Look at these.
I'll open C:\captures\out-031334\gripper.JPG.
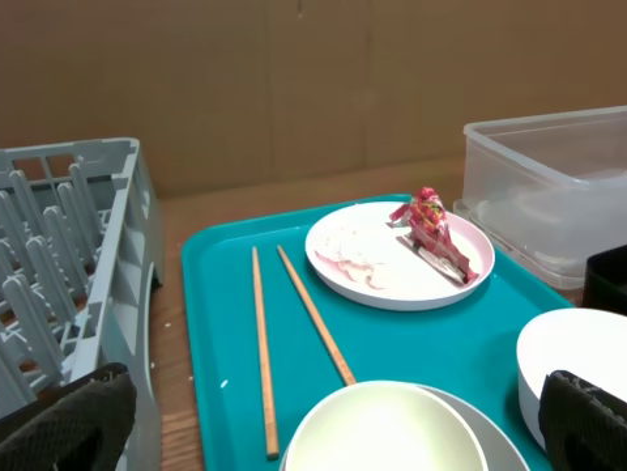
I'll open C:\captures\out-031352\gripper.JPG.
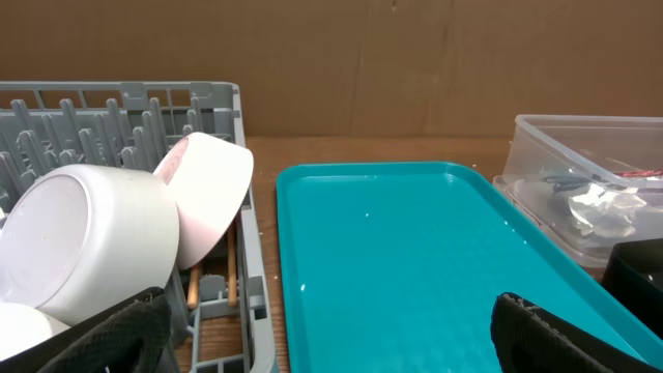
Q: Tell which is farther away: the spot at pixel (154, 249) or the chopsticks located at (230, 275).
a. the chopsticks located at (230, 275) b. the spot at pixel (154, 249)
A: a. the chopsticks located at (230, 275)
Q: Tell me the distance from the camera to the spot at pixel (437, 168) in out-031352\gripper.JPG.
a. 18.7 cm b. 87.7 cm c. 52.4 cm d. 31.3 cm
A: c. 52.4 cm
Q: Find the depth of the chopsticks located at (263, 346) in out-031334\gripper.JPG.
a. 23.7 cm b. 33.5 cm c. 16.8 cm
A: b. 33.5 cm
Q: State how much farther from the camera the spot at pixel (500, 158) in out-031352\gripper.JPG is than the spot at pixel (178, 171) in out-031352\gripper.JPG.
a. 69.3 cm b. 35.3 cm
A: b. 35.3 cm
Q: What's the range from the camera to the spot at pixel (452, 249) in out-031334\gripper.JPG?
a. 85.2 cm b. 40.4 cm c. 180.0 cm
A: b. 40.4 cm
